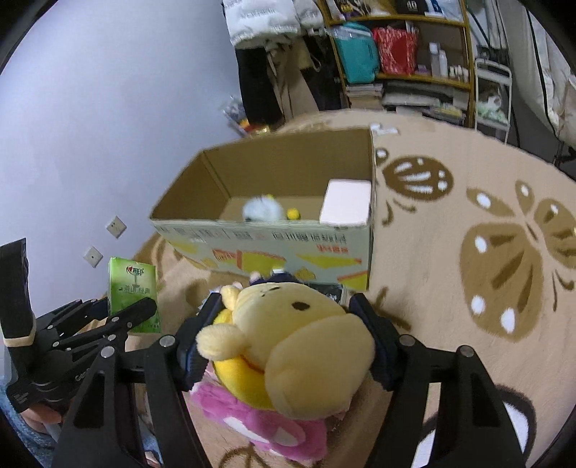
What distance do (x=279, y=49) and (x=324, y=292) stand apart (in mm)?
1139

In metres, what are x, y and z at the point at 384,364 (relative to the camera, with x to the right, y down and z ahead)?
(0.035, 0.045, 0.065)

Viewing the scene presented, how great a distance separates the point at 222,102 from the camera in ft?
3.510

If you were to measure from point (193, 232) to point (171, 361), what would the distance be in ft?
0.535

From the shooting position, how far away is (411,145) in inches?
13.41

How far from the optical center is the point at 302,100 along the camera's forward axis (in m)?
1.019

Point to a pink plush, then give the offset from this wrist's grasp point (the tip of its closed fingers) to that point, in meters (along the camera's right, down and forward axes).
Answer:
[259, 421], offset (-0.021, 0.096, -0.009)

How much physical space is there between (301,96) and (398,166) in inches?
37.16

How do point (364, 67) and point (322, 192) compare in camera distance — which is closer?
point (322, 192)

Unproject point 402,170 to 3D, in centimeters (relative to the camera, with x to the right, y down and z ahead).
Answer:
(18.4, -11.0, 30.8)

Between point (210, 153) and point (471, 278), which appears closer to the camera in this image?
point (471, 278)

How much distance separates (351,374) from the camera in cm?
6.2

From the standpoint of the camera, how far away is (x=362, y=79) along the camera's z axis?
0.836 m

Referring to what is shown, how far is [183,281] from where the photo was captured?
0.978 feet

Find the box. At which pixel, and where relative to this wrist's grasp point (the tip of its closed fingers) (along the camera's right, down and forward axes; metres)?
[274, 248], offset (-0.012, -0.028, 0.062)

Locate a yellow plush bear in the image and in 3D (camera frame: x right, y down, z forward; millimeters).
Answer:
[288,342], at (0, 33, 65)

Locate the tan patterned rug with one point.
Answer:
[486, 270]

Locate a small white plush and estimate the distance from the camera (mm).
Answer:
(261, 209), 277 mm

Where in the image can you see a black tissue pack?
[329,292]

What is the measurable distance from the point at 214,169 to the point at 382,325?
32.4 cm

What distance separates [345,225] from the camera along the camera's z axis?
14.3 cm

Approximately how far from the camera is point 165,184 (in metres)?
1.034
